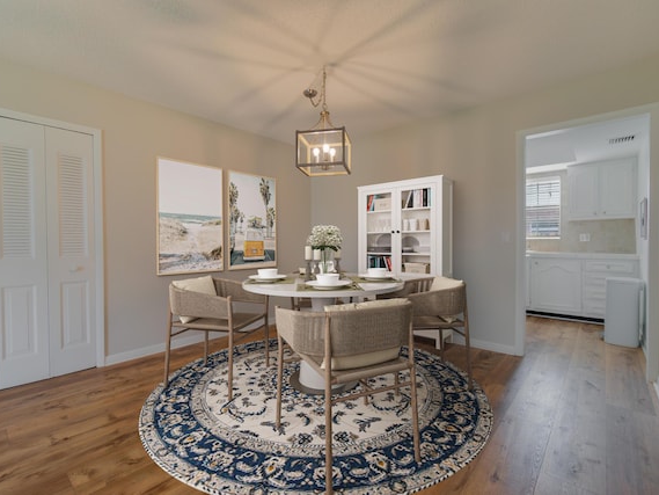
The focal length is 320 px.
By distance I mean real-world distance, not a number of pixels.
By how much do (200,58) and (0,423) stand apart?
284cm

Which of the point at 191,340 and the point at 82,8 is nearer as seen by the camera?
the point at 82,8

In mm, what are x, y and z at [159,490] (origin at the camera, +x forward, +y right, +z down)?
(1443, -771, 1101)

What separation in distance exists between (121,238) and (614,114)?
4.57m

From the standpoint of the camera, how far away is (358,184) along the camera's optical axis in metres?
4.40

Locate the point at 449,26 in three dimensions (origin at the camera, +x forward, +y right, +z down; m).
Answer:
(2.10, 0.79, -1.45)

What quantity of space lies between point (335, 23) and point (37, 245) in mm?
2900

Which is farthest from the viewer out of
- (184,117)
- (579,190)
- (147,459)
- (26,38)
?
(579,190)

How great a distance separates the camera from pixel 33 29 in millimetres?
2137

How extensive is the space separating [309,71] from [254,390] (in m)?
2.59

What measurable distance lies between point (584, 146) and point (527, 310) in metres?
2.47

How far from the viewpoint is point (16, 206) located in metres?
2.55

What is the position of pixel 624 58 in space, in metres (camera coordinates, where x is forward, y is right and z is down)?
(2.54, 2.33, -1.49)

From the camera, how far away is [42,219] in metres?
2.65

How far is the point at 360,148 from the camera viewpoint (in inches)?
172

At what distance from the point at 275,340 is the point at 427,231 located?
2125 millimetres

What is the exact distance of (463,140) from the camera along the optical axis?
11.6 ft

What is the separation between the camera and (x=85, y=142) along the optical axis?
287 cm

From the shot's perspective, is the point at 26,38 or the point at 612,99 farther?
the point at 612,99

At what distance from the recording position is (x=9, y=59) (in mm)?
2483

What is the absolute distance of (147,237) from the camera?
128 inches

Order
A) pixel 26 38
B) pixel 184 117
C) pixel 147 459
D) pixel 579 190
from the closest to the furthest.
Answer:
pixel 147 459 < pixel 26 38 < pixel 184 117 < pixel 579 190

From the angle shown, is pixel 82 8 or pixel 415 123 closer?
pixel 82 8
